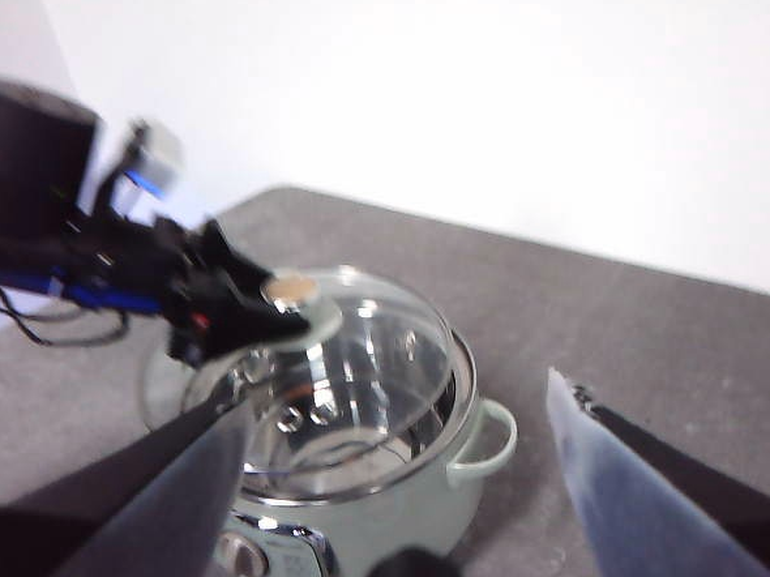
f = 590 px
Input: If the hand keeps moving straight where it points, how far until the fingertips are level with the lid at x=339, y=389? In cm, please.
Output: 37.1 cm
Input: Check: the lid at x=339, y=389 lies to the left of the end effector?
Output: yep
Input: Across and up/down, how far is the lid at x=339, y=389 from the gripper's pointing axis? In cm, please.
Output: 6.1 cm left / 22.5 cm down
